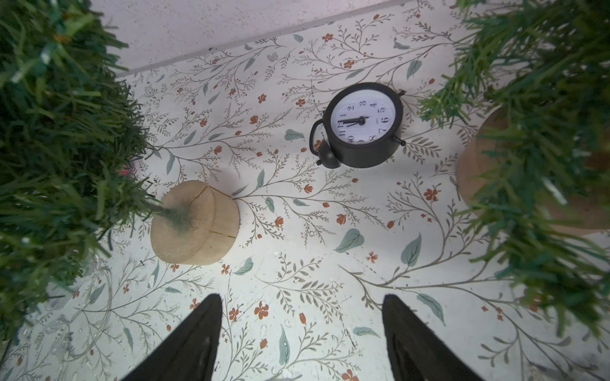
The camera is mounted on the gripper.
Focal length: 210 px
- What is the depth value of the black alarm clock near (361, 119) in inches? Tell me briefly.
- Close to 9.6 inches.
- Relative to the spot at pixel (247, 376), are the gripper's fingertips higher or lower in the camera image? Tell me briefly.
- The gripper's fingertips are higher in the camera image.
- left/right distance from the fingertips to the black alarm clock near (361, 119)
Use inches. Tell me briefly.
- Roughly 2.5 inches to the right for the black alarm clock near (361, 119).
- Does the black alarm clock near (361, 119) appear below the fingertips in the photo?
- No.
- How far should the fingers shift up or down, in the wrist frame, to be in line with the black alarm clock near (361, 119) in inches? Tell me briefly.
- 1.7 inches up in the wrist view.
